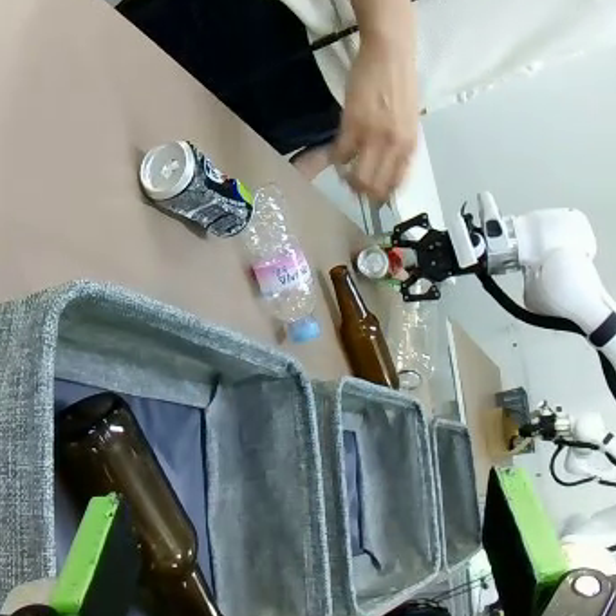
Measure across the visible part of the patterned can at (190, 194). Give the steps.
Physical size ≈ 5.3 cm
Edge pixels: (174, 216), (214, 166)
Size in the image = √((214 − 174)² + (216 − 166)²) = 64 px
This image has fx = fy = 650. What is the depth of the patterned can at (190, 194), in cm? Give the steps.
Distance from the camera = focal length × physical size / size in the image = 650 × 5.3 / 64 = 53.8 cm
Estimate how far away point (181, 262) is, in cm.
56.1
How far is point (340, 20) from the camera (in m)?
0.704
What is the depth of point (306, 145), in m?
0.897
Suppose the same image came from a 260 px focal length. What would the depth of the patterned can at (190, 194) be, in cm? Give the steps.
Distance from the camera = focal length × physical size / size in the image = 260 × 5.3 / 64 = 21.5 cm
